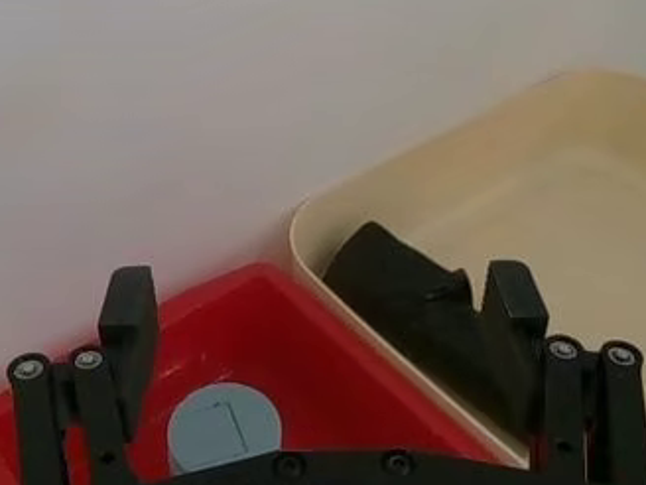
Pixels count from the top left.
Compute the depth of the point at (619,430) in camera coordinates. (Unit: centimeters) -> The depth is 13.6 cm.
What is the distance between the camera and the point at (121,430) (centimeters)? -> Depth: 13.8 cm.
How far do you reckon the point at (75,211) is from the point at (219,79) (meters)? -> The distance is about 0.094 m.
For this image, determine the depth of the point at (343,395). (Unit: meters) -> 0.414 m.
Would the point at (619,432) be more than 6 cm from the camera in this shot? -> Yes.
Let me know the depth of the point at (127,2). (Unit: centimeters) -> Depth: 32.3 cm.
